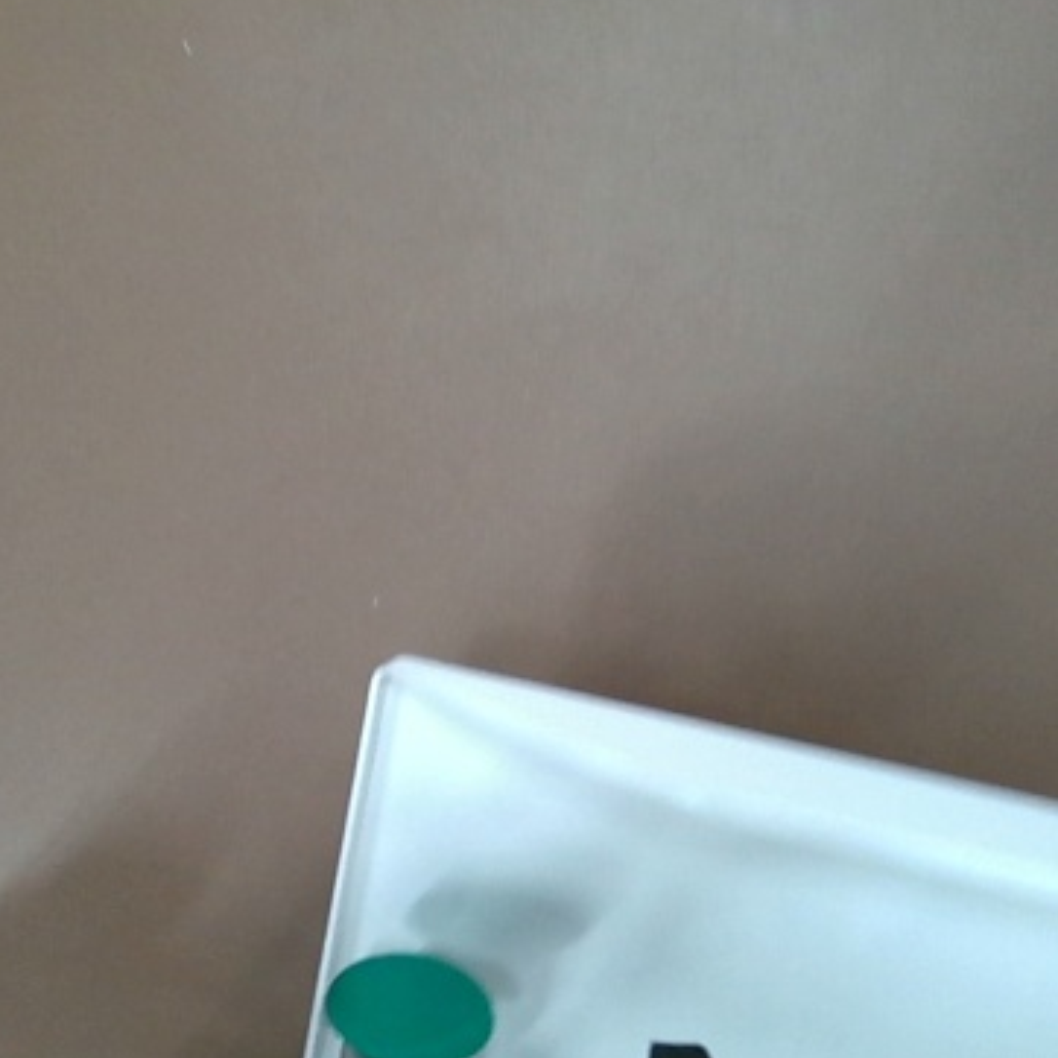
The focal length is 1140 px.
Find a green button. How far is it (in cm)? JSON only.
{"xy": [413, 1012], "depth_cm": 26.1}
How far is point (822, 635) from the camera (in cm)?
31.9
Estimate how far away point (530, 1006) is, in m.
0.282
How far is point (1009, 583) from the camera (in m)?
0.305
